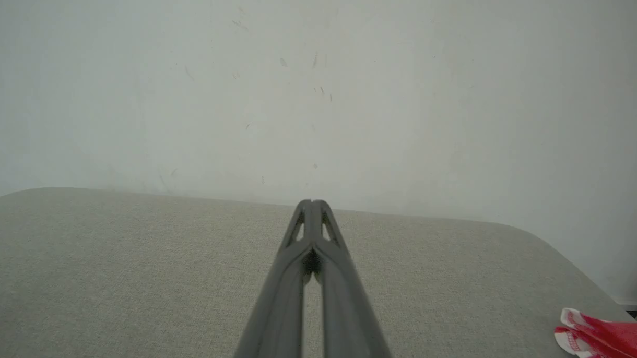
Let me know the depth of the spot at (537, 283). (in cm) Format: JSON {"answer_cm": 30.7}
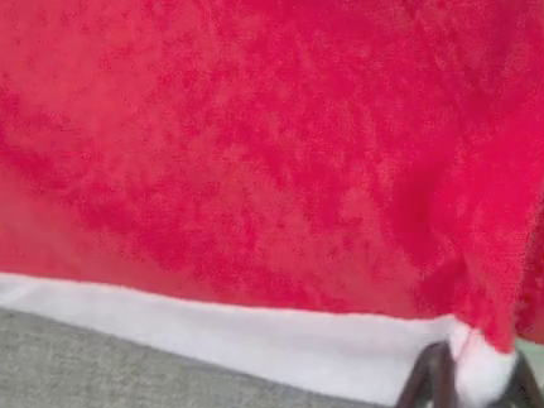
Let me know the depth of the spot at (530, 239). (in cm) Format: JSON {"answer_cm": 8.8}
